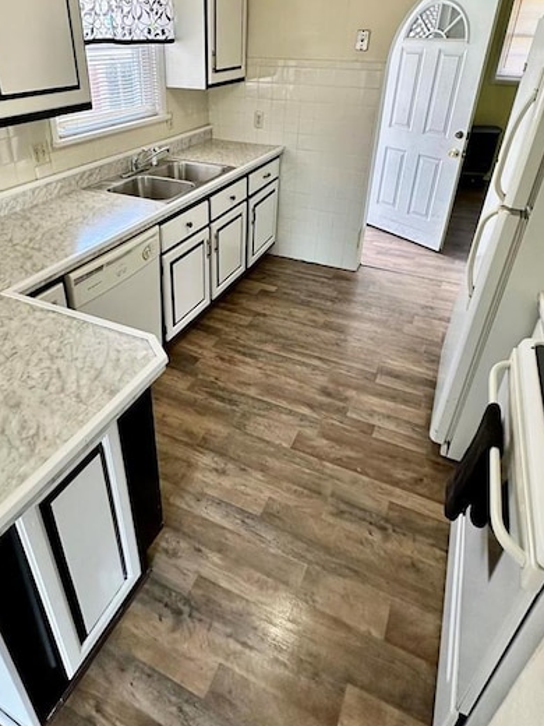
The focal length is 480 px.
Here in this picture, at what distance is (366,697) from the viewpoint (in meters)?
1.57

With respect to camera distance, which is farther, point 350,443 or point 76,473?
point 350,443

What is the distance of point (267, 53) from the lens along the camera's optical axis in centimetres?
316

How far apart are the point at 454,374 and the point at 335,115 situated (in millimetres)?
2130

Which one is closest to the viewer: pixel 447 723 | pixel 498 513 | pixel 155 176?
pixel 498 513

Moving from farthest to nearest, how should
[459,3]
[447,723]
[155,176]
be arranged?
[459,3] → [155,176] → [447,723]

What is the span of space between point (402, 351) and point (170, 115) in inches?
86.1

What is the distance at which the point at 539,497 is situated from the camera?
0.99 m

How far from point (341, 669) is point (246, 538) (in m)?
0.50

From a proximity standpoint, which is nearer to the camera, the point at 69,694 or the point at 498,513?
the point at 498,513

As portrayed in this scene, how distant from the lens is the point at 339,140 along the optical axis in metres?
3.27

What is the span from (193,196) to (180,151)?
95cm

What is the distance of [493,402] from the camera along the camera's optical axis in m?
1.41

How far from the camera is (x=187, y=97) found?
10.3 feet

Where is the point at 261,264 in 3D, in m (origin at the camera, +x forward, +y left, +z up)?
(3.84, 0.10, 0.83)

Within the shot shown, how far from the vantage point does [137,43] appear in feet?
7.68

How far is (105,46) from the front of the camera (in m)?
2.38

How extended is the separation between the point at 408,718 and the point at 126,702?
79cm

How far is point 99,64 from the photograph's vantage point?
2.40 metres

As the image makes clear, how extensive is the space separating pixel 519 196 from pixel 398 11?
2.01 metres

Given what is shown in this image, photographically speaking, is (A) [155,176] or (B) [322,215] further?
(B) [322,215]

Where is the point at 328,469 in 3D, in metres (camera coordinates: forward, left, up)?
(2.19, -0.23, -0.44)

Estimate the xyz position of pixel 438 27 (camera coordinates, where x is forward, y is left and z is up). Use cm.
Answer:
(353, -132, 267)
